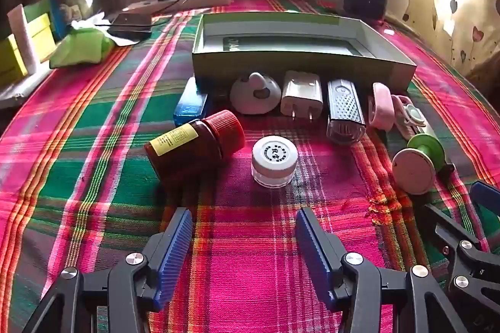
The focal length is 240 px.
Sweeping a vertical line from the image's left edge toward its right, would it reach the red cap @ <225, 126> before the charger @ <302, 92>?
Yes
If you cut the photo in half but wanted to keep the part of the plaid cloth @ <67, 190>, which half would you keep, right or left?
Left
Would shifting the red cap @ <225, 126> a little to the left in the picture bring it closer to the charger there?
No
